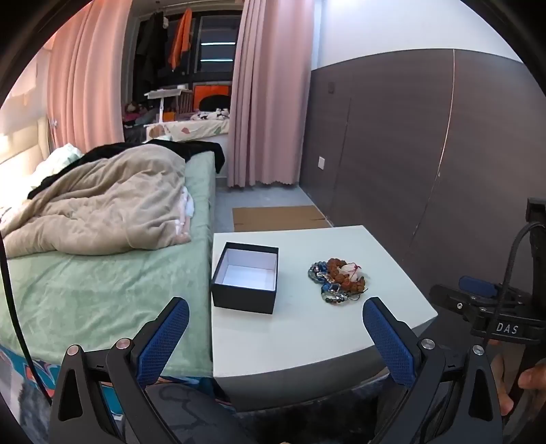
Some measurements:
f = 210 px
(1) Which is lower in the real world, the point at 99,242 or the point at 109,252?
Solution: the point at 109,252
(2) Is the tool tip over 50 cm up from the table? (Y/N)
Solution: N
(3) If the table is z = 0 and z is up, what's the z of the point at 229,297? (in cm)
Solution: 3.3 cm
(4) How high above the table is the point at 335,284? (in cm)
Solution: 1.7 cm
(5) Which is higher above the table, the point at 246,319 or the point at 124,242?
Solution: the point at 124,242
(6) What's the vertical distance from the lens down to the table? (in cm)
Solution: 30.2 cm
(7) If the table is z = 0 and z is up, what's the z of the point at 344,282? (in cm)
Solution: 2.7 cm
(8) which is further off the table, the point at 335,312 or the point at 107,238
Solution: the point at 107,238
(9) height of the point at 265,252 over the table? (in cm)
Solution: 4.5 cm
